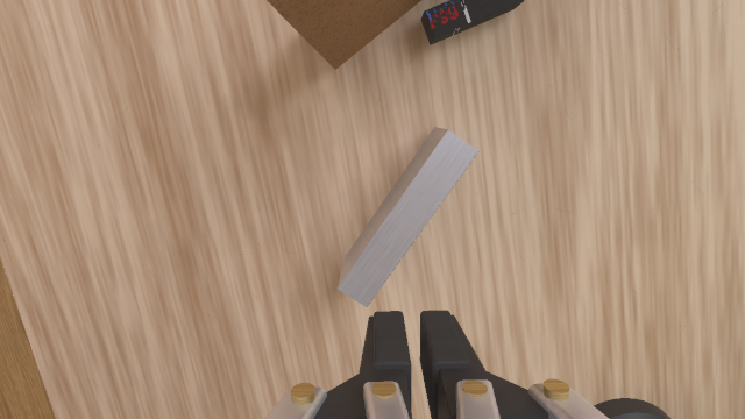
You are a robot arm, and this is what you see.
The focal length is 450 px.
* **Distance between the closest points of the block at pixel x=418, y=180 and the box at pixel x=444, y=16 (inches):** 2.0
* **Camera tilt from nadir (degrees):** 12
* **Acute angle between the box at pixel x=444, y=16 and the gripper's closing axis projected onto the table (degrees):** 21
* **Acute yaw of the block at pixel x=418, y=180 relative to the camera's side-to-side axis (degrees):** 56
